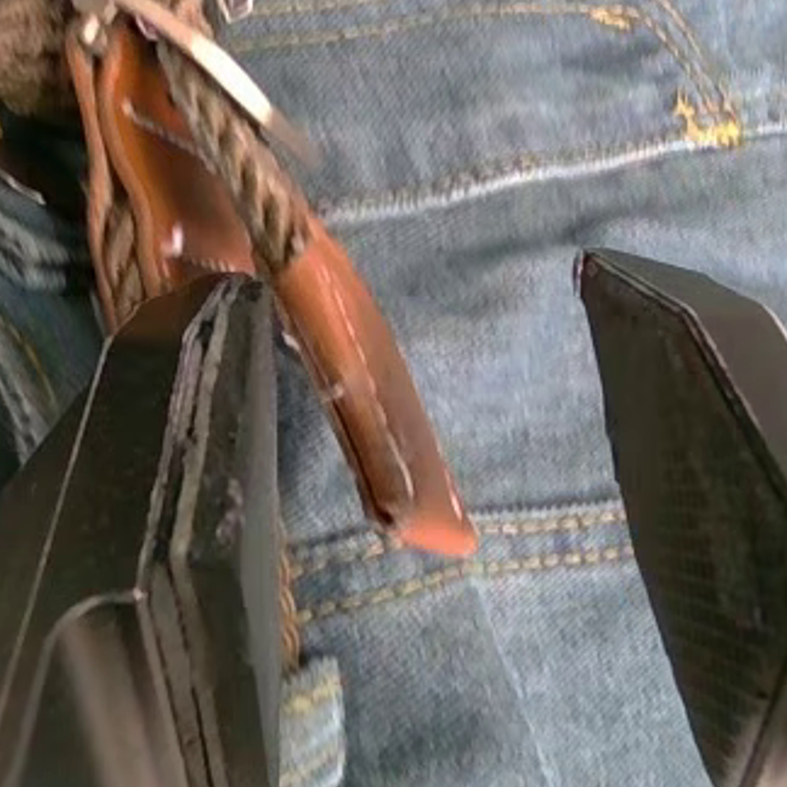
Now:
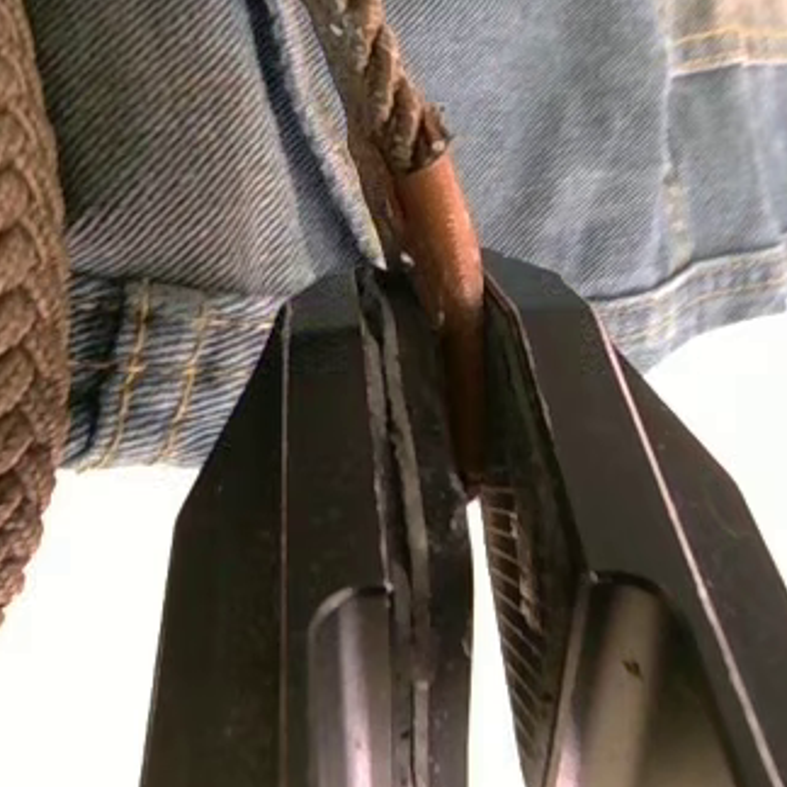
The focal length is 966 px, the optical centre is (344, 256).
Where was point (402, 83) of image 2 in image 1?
moved
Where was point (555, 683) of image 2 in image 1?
on the gripper
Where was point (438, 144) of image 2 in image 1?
moved
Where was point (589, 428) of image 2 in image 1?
on the gripper
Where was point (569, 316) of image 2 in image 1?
on the gripper
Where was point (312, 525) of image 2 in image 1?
on the gripper
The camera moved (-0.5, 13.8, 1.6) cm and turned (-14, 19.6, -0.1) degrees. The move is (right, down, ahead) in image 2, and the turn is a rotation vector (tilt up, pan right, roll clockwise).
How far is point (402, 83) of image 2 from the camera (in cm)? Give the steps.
Same point in image 1: it moved, so can't triangulate
Depth by eye ~ 8.4 cm
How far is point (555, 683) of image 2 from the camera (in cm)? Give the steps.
Same point in image 1: it moves with the camera, so can't triangulate
Depth by eye ~ 6.4 cm
